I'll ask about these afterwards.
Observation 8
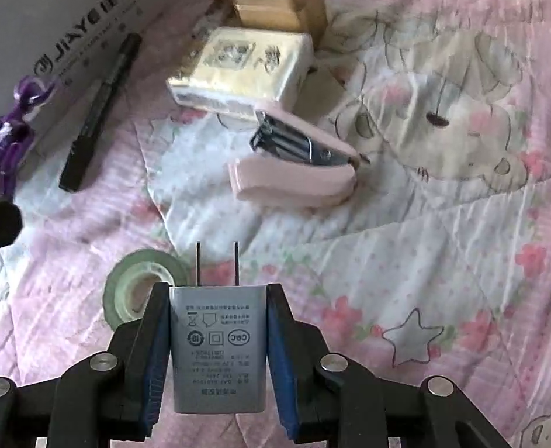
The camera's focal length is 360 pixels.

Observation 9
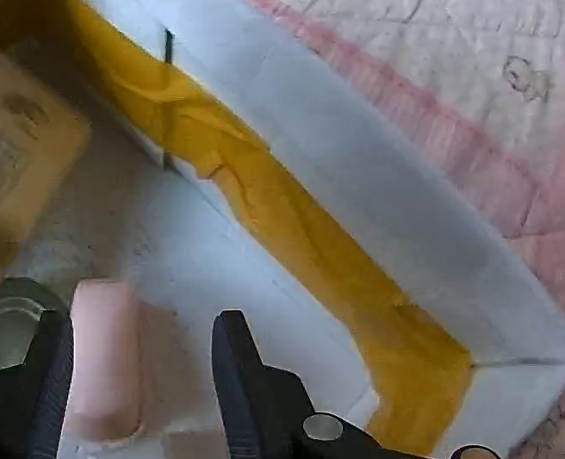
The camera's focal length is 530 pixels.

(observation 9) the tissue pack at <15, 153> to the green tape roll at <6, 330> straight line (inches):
2.7
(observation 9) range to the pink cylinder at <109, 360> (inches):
6.3
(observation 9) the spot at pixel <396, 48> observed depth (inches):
10.6
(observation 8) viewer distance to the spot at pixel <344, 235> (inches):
6.7
